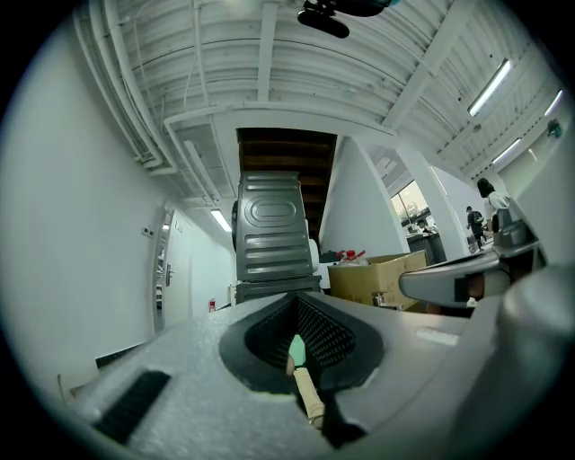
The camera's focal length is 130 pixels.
[request] What is the distance between the camera and point [260, 179] in m?
[reply] 1.00 meters
[request] How far away does point [194, 203] sit from the point where this was shot in m?
[reply] 2.25 meters
[request] From this vantage point, how far off is point [373, 177] in m?
[reply] 1.22 meters
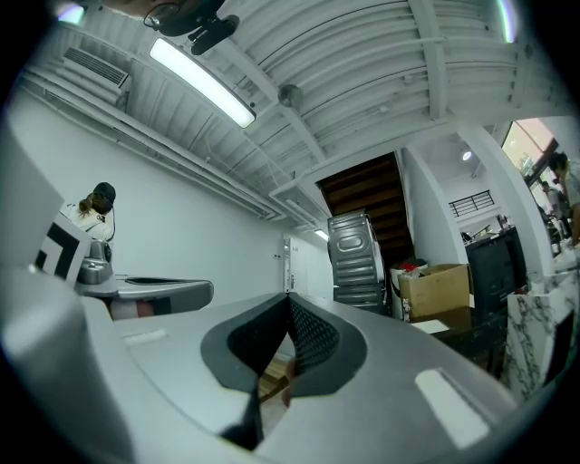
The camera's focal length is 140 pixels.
[request] What is the distance between the camera and point [331, 180] in m?
[reply] 2.08 meters
[request] How far away does point [225, 139] sit from the point where this was shot in m?
[reply] 1.50 meters
[request] From this vantage point, how far off is point [300, 167] in m?
[reply] 2.03 meters
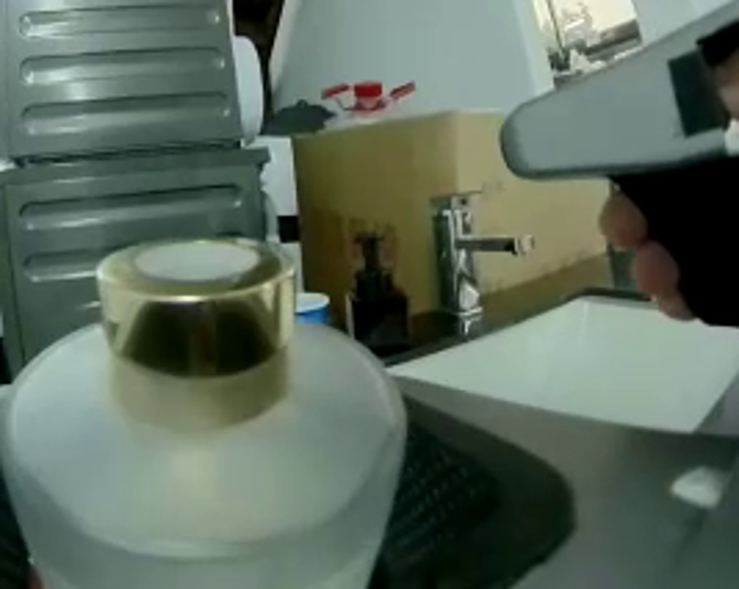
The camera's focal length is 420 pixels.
[request] What is the distance between the camera and point [344, 120] in m?
[reply] 0.90 meters
[request] How far away does point [352, 300] sit from the point where this was shot in m?
[reply] 0.52 meters
[request] From this vantage point, how far off is point [394, 139] in m?
[reply] 0.76 meters
